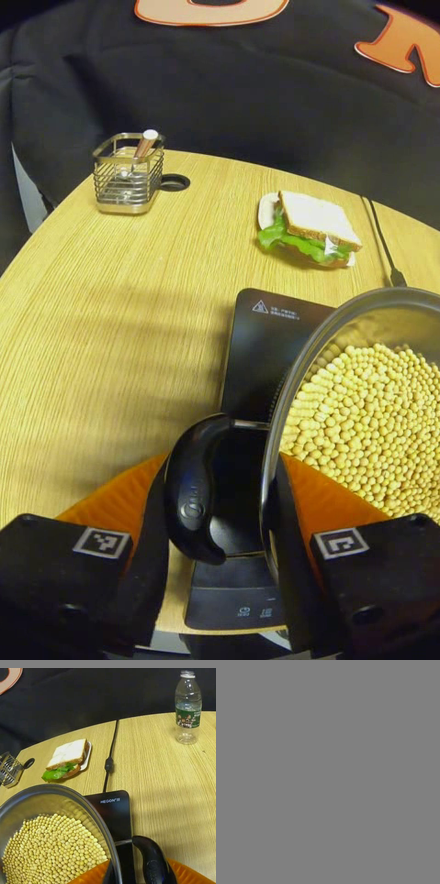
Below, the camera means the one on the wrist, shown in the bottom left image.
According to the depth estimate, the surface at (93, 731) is 44.3 centimetres from the camera.
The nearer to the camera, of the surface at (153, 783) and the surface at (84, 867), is the surface at (84, 867).
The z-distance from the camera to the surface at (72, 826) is 20.9 centimetres.
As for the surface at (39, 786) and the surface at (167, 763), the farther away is the surface at (167, 763).
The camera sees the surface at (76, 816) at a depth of 20.8 centimetres.
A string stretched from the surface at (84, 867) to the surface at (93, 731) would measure 39.5 centimetres.
